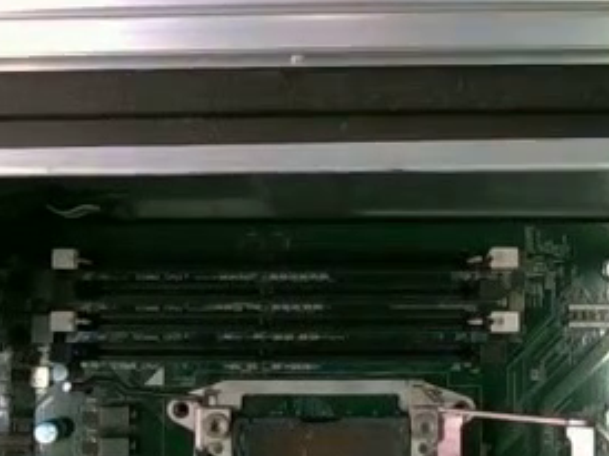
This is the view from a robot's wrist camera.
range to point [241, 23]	13.1 inches
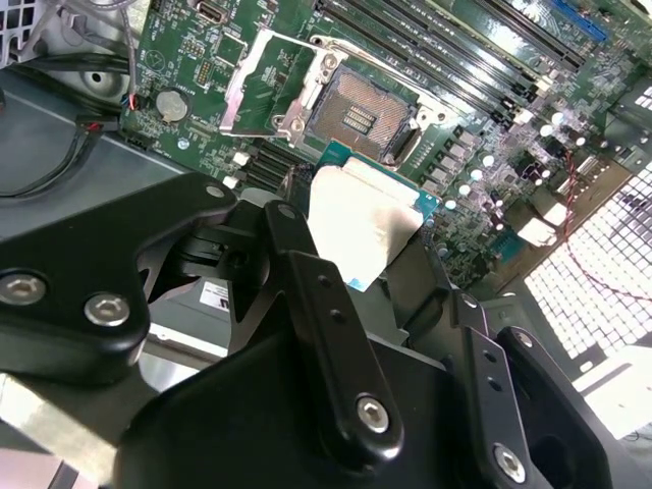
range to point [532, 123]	10.7 inches
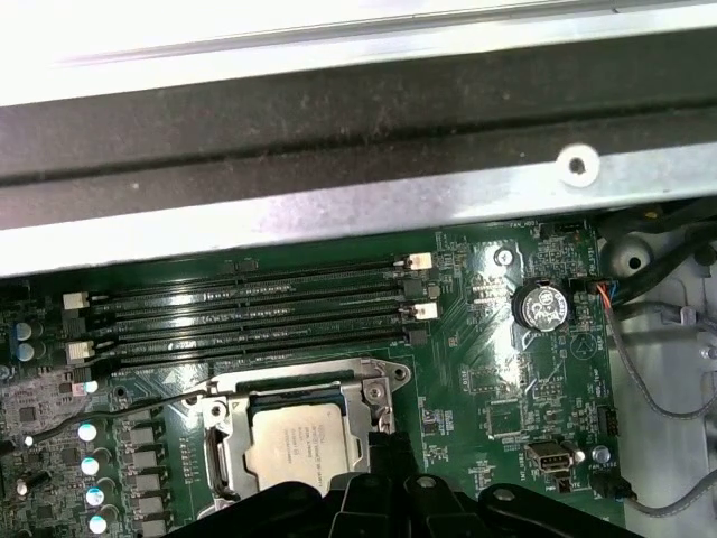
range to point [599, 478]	7.8 inches
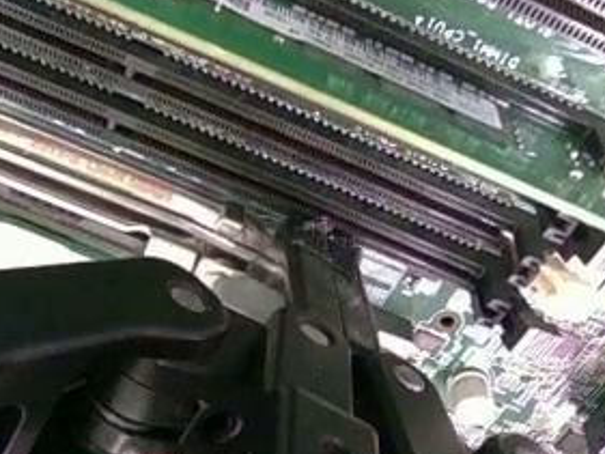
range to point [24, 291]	4.0 inches
